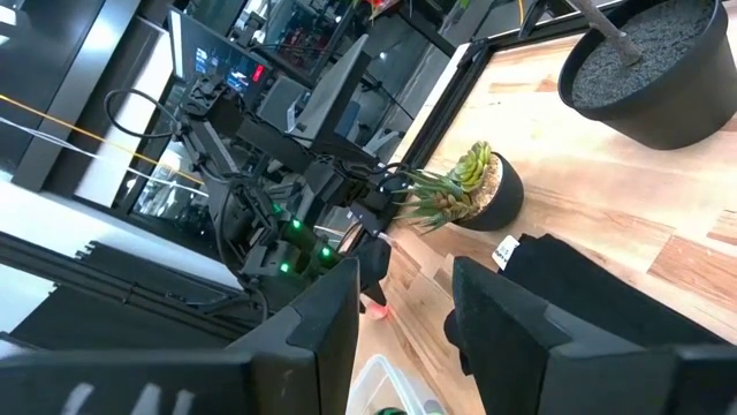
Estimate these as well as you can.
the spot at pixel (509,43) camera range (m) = 0.67
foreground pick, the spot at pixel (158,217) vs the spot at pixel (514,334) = spot at pixel (514,334)
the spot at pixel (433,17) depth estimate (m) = 3.50
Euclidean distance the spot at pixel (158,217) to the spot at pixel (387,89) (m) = 2.45
